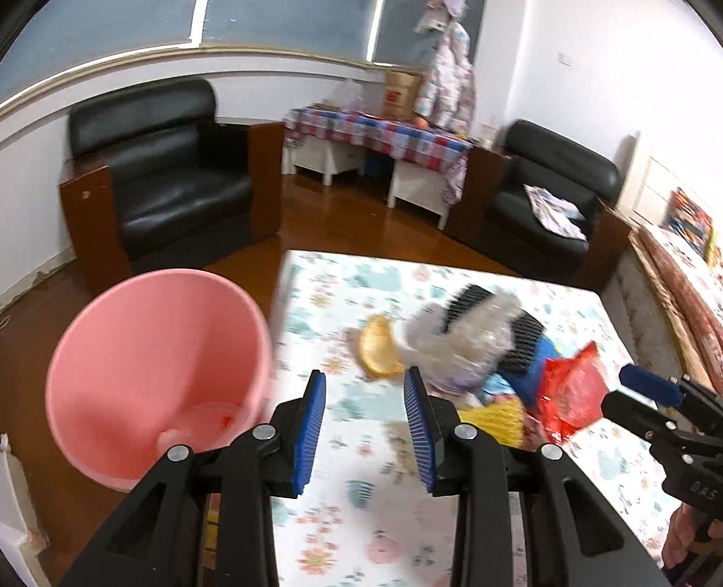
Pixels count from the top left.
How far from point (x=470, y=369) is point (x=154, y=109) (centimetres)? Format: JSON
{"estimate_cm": 154.5}

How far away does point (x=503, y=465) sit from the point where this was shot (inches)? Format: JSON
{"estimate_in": 2.3}

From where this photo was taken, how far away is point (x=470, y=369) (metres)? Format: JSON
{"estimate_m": 0.212}

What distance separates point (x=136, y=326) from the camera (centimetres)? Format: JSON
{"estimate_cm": 25.4}

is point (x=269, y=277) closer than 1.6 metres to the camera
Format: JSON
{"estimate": true}

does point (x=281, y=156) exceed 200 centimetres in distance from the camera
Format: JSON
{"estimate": false}

